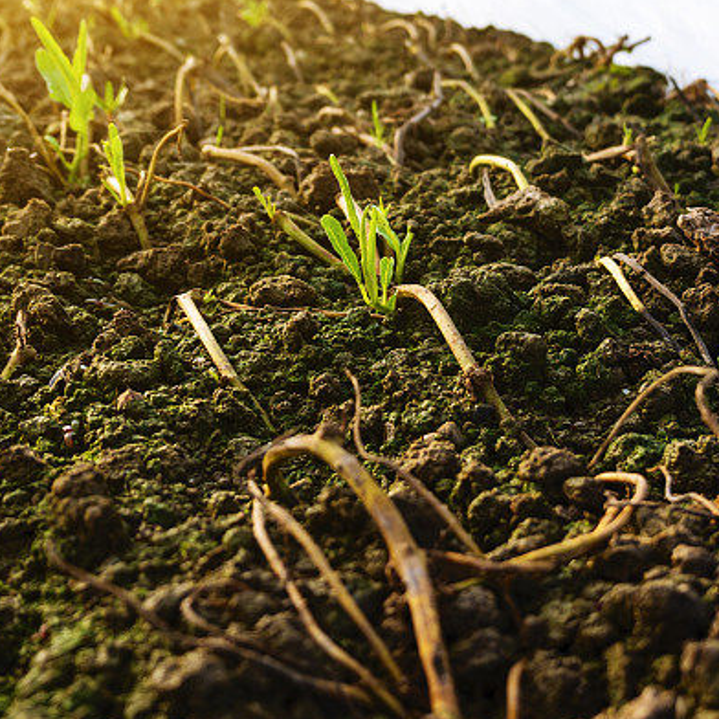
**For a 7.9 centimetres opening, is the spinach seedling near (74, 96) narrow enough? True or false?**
True

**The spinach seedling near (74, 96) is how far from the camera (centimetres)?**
46.5 centimetres or so.

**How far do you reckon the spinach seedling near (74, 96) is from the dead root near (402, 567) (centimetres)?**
That's roughly 30.0 centimetres.

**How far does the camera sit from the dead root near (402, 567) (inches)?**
Maybe 10.1 inches.

